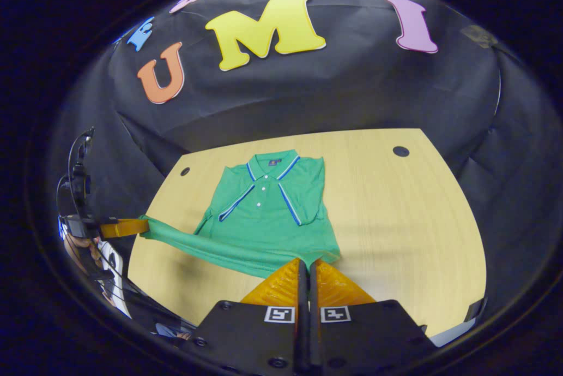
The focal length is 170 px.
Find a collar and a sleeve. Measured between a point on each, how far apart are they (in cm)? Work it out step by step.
Collar: at (289, 156), depth ≈ 55.9 cm
Sleeve: at (303, 186), depth ≈ 46.0 cm
Difference in the image plane ≈ 11.9 cm
Depth difference = 55.9 - 46.0 = 9.9 cm
Total distance = sqrt(difference in the image plane^2 + depth difference^2) = sqrt(11.9^2 + 9.9^2) = 15.5 cm
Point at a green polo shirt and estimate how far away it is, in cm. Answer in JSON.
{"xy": [265, 226], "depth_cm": 39.3}
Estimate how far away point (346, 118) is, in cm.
56.8
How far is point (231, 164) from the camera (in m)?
0.598
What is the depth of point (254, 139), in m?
0.673
